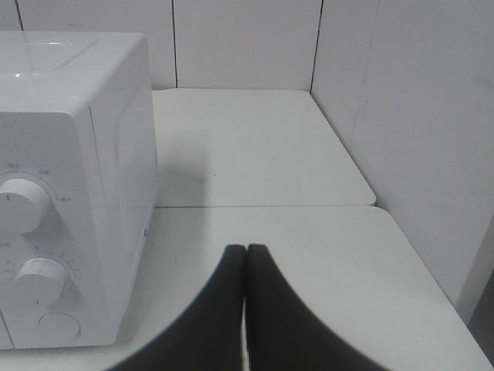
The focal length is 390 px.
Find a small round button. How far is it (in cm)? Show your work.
Pixel: (25, 201)
Opposite edges: (25, 179), (25, 233)
Apparent size = 233 - 179 = 54 px
Real size ≈ 3.9 cm
Depth = focal length · real size / apparent size = 390 · 3.9 / 54 = 28.2 cm
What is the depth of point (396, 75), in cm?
53.4
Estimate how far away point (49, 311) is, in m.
0.338
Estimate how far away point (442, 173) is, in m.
0.443
